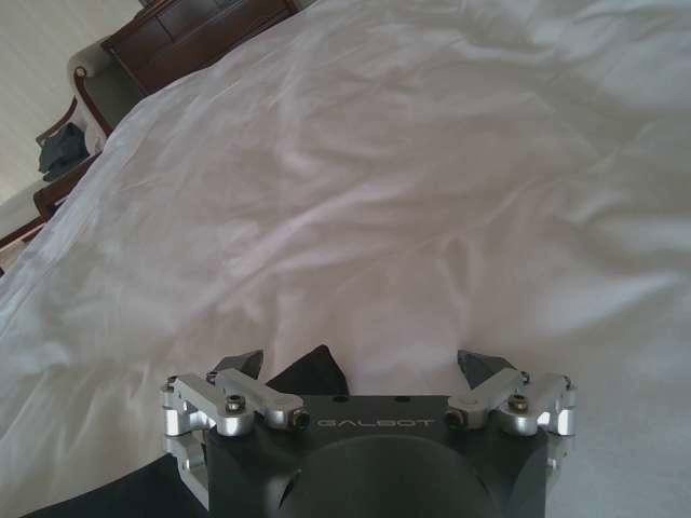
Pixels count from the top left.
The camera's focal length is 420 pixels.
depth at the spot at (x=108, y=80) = 269.2 centimetres.
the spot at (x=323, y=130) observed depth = 49.6 centimetres.
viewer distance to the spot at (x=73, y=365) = 42.2 centimetres.
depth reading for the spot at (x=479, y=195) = 30.0 centimetres.
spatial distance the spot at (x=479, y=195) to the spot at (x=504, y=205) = 2.8 centimetres.
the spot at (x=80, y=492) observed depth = 29.0 centimetres.
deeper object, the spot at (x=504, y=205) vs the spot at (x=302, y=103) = The spot at (x=302, y=103).
